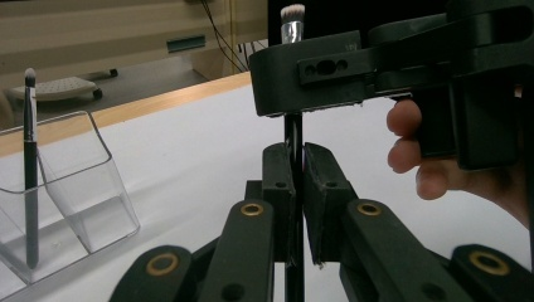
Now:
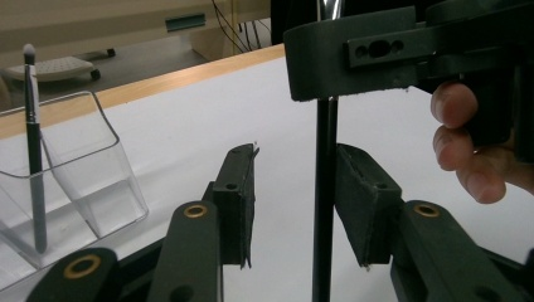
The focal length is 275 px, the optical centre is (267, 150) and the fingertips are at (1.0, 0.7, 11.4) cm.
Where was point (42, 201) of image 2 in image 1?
[35, 217]
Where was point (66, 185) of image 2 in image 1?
[59, 201]
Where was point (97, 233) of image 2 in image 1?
[88, 248]
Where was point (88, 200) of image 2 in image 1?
[81, 216]
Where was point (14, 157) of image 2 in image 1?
[11, 174]
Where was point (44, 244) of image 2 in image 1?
[35, 260]
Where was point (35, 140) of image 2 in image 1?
[32, 157]
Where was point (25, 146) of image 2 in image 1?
[22, 163]
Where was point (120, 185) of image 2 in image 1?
[113, 201]
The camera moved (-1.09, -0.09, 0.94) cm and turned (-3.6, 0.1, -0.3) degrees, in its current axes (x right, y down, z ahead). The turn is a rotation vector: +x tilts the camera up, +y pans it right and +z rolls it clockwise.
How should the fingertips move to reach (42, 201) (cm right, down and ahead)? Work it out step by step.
Match in image 1: (35, 217)
Lens distortion: small
With the camera's turn undone = (35, 217) rotated by (3.6, -0.1, 0.3) degrees = (37, 198)
Disparity in x = 37 − 42 = -5 px, too small to triangulate
Depth ≈ 17.7 cm
Right of the camera ≈ -14.7 cm
Down from the camera ≈ 3.3 cm
Offset = (right, down, depth) − fingertips = (-14.7, 3.3, 17.7) − (1.0, 0.7, 11.4) = (-15.7, 2.6, 6.3) cm
Is that point where the fingertips would close? no
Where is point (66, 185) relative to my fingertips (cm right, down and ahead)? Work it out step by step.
Match in image 1: (59, 201)
Lens distortion: small
With the camera's turn undone = (59, 201) rotated by (3.6, -0.1, 0.3) degrees = (60, 182)
Disparity in x = 60 − 66 = -6 px, too small to triangulate
Depth ≈ 18.1 cm
Right of the camera ≈ -13.5 cm
Down from the camera ≈ 2.3 cm
Offset = (right, down, depth) − fingertips = (-13.5, 2.3, 18.1) − (1.0, 0.7, 11.4) = (-14.5, 1.6, 6.7) cm
Is that point where the fingertips would close? no
